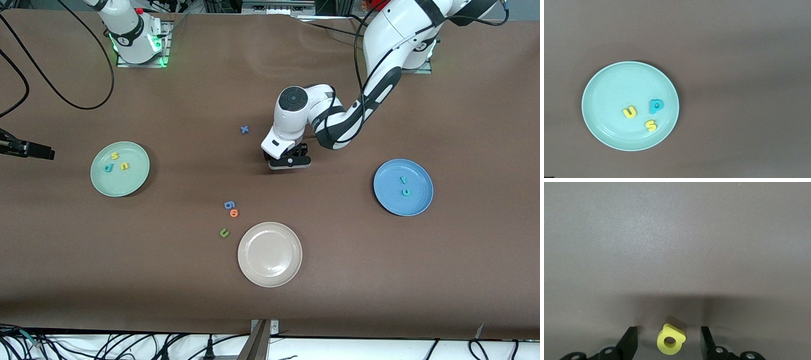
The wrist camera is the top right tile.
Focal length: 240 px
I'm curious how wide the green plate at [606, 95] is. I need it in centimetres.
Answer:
19.7 cm.
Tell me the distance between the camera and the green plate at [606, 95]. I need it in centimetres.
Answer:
50.4 cm.
